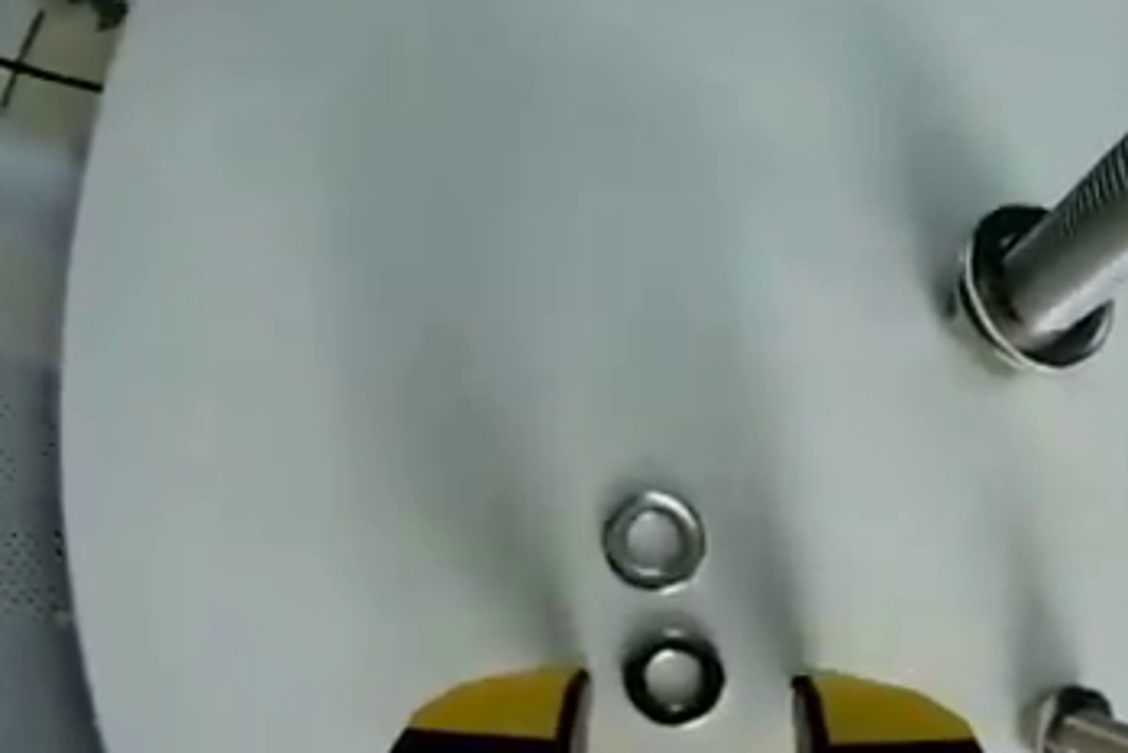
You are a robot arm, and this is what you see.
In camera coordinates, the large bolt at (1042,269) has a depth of 0.107m.
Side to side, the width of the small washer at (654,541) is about 0.019m.
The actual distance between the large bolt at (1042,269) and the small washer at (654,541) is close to 0.088m.
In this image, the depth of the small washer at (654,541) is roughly 0.129m.
